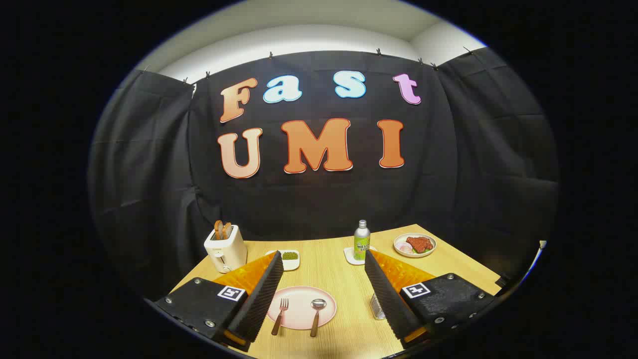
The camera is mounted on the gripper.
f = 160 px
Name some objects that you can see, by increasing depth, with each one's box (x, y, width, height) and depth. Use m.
1. white toaster: [204, 225, 43, 48]; 0.460 m
2. green bottle: [353, 220, 17, 41]; 0.543 m
3. plate of food: [393, 233, 44, 25]; 0.587 m
4. plate of food: [265, 250, 35, 21]; 0.601 m
5. blue letter: [333, 71, 33, 27]; 0.716 m
6. blue letter: [263, 75, 39, 28]; 0.721 m
7. orange letter: [220, 78, 37, 45]; 0.729 m
8. orange letter: [281, 118, 72, 56]; 0.786 m
9. orange letter: [217, 128, 46, 51]; 0.795 m
10. orange letter: [377, 120, 28, 48]; 0.812 m

